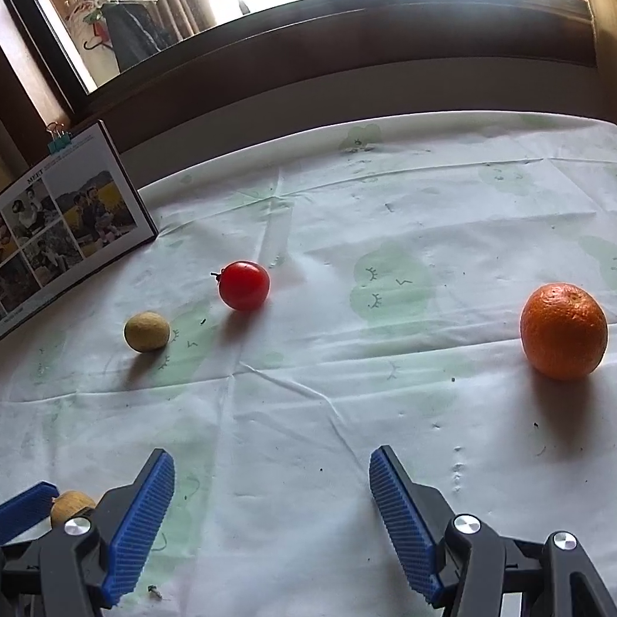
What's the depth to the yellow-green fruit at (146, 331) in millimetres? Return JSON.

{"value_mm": 204}

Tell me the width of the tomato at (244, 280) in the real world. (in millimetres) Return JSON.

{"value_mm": 29}

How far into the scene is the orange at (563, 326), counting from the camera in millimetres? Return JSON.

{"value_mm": 98}

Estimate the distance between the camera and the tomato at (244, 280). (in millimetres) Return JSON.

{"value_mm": 194}

